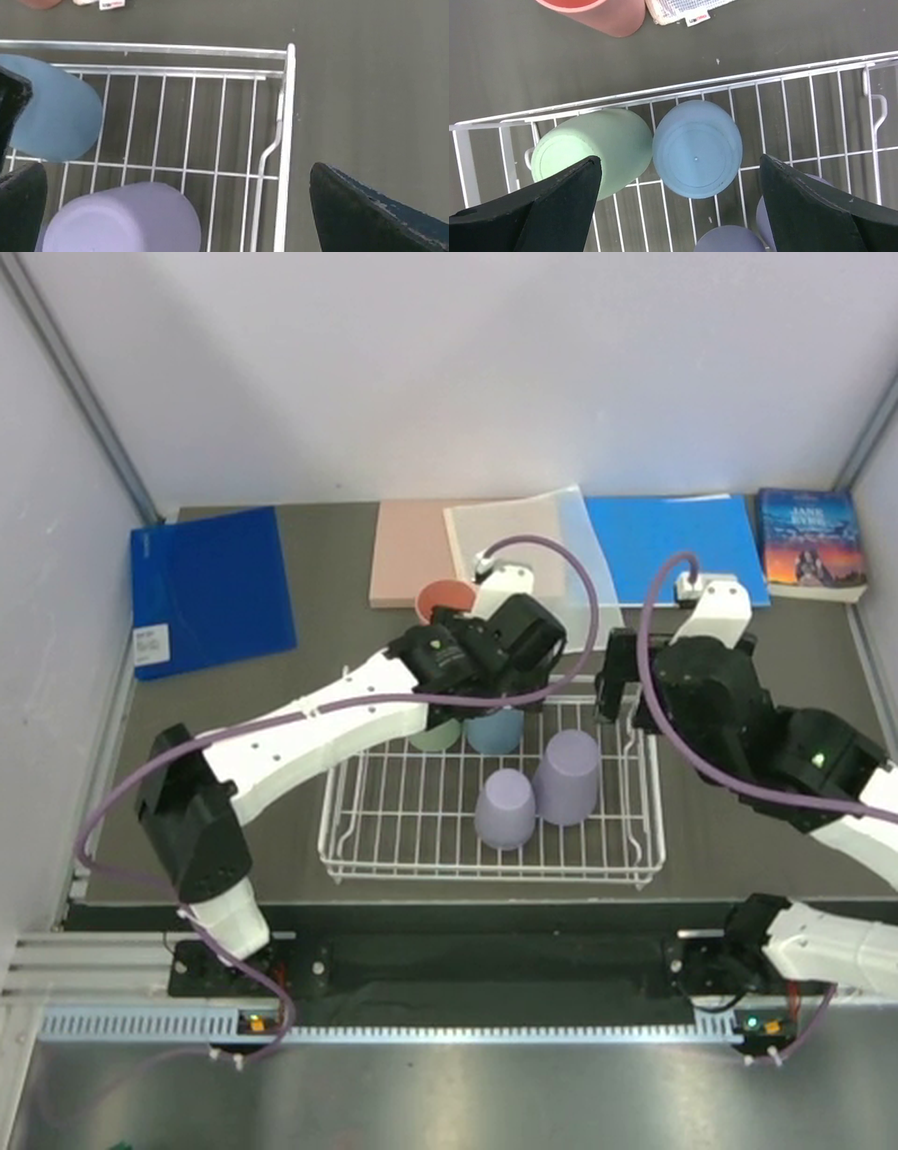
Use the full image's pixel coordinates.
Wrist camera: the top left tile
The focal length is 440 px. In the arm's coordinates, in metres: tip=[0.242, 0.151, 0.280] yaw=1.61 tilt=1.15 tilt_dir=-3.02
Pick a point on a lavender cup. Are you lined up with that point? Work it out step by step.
Lavender cup: pixel (121, 244)
Spot straight below the gripper: (232, 210)
Error right in the picture: about -0.049 m
Error up in the picture: about -0.026 m
Picture right, in the arm's axes = (cos(yaw), sin(yaw)) = (cos(1.61), sin(1.61)) = (-0.039, 0.999)
Picture up, in the arm's axes = (-sin(yaw), cos(yaw)) = (-0.999, -0.039)
Move = error right * picture right + error up * picture up = -0.049 * (-0.039, 0.999) + (-0.026) * (-0.999, -0.039) = (0.028, -0.048) m
New position = tip + move = (0.242, 0.151) + (0.028, -0.048) = (0.270, 0.103) m
Length of the move = sqrt(0.028^2 + (-0.048)^2) = 0.056 m
Lined up (within 0.02 m)? 0.056 >= 0.02, so no
